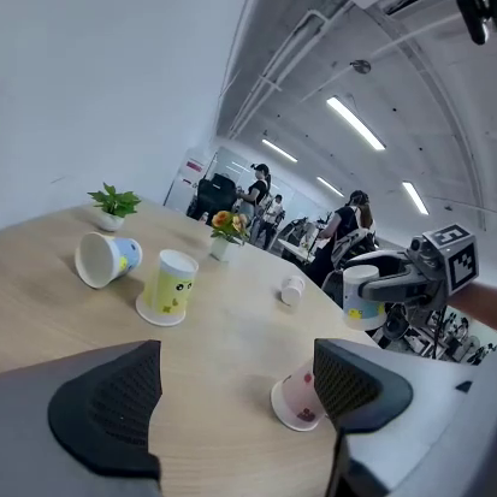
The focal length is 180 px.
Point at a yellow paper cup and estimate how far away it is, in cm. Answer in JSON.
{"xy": [160, 305], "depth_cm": 21.0}
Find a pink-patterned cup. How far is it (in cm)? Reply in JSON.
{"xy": [296, 404], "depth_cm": 15.9}
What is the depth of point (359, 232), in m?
1.416
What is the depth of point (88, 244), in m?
0.200
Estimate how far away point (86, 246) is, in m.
0.201
